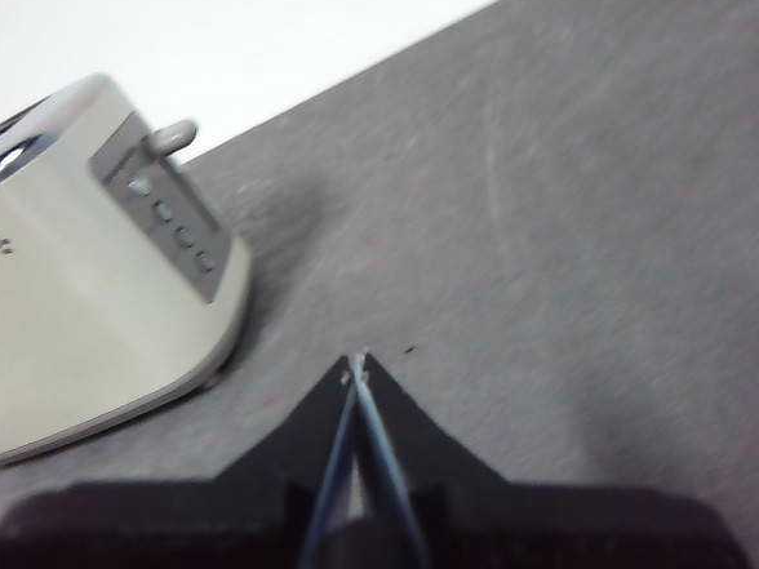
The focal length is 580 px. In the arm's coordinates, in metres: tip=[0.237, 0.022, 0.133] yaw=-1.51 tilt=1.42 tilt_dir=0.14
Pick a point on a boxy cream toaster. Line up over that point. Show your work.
Boxy cream toaster: pixel (92, 285)
Where the gripper would land: below the image
Offset right in the image ≈ -0.166 m
Offset up in the image ≈ 0.172 m
Image right, in the arm's axes = (cos(yaw), sin(yaw)) = (cos(-1.51), sin(-1.51)) = (0.061, -0.998)
Image up, in the arm's axes = (-sin(yaw), cos(yaw)) = (0.998, 0.061)
Move = offset right × image right + offset up × image up = -0.166 × (0.061, -0.998) + 0.172 × (0.998, 0.061) = (0.162, 0.176) m
Target = tip + move = (0.237, 0.022) + (0.162, 0.176) = (0.399, 0.198) m
Length of the move = √(0.162² + 0.176²) = 0.239 m
Lined up before the move (within 0.02 m)? 0.239 ≥ 0.02, so no
